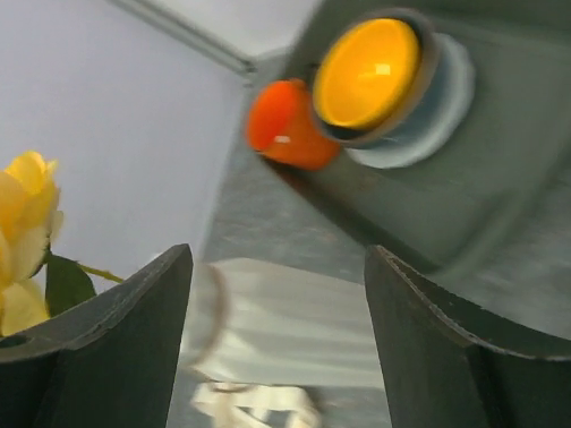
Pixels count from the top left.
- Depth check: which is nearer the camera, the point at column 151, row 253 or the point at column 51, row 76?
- the point at column 51, row 76
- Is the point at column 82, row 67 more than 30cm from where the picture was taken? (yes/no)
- yes
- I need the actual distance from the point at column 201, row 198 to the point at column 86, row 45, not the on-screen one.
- 28.9cm
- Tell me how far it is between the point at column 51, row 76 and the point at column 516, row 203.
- 59.5cm
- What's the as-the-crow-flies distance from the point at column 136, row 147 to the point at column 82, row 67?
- 13.8cm
